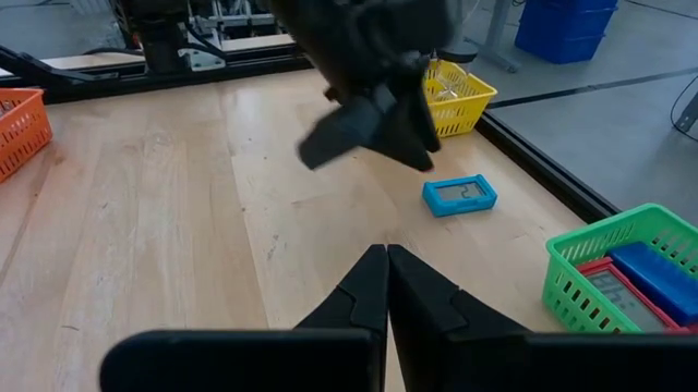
**Question:** To centre the green basket located at (650, 224) by extending the frame, which side should I extend, right or left?
**Answer:** right

**Question:** In a list sorted by decreasing x-coordinate, would an object exactly at the image centre come before or after the green basket located at (650, 224)?
**Answer:** after

